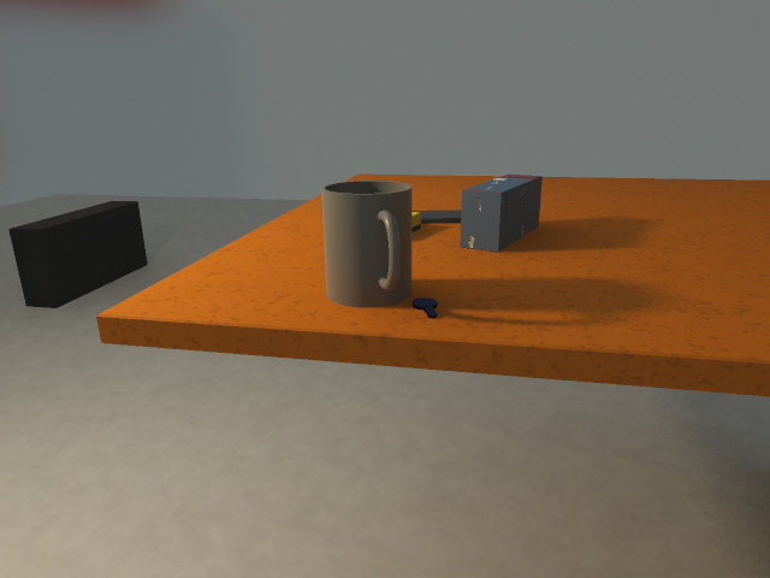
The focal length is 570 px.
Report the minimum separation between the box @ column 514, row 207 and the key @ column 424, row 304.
roughly 20.4 cm

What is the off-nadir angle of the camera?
roughly 71°

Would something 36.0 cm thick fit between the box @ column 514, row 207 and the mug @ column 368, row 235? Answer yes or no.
no

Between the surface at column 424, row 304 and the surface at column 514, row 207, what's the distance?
roughly 27.7 cm

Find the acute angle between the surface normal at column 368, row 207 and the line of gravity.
roughly 90°

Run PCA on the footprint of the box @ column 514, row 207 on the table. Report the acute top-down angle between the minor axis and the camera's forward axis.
roughly 59°

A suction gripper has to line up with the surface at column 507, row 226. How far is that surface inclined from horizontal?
roughly 90°

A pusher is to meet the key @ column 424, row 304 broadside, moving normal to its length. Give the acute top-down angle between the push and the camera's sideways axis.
roughly 9°

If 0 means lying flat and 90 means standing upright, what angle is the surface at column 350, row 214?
roughly 90°

